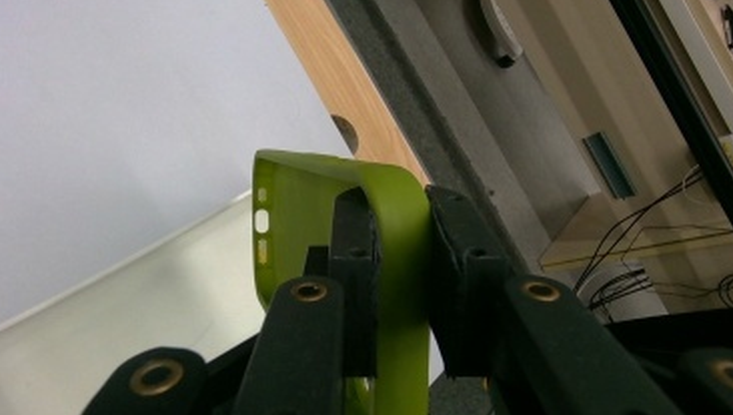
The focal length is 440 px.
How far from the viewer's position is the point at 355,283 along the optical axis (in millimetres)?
77

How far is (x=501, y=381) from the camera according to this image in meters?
0.07

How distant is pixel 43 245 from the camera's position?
27.1cm

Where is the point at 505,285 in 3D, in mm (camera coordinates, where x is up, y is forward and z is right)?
(-13, 72, 23)

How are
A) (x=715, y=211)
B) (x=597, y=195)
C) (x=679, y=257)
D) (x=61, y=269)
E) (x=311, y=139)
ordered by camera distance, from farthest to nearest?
(x=597, y=195)
(x=679, y=257)
(x=715, y=211)
(x=311, y=139)
(x=61, y=269)

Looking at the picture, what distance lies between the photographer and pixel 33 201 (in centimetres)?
27.5

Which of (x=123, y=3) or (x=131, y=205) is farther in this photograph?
(x=123, y=3)

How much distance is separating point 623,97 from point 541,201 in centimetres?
62.7

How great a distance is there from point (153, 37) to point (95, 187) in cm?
13.8

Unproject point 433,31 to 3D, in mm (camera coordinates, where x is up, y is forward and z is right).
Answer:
(688, 1679, 262)

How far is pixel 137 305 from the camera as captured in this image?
0.958ft

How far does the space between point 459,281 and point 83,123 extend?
0.32 m

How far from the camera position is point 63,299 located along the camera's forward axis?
0.27 meters

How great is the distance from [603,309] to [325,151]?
5.118 feet

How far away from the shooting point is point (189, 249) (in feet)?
1.05

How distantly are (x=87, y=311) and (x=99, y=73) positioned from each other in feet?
0.57

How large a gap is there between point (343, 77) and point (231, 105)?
15.6 centimetres

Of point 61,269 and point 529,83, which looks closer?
point 61,269

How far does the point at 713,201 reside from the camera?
1.16 m

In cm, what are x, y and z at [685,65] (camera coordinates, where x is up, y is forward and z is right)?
(34.8, 105.9, 78.1)

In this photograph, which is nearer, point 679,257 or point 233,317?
point 233,317

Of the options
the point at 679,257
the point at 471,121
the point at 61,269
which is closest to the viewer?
the point at 61,269

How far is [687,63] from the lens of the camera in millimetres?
1056
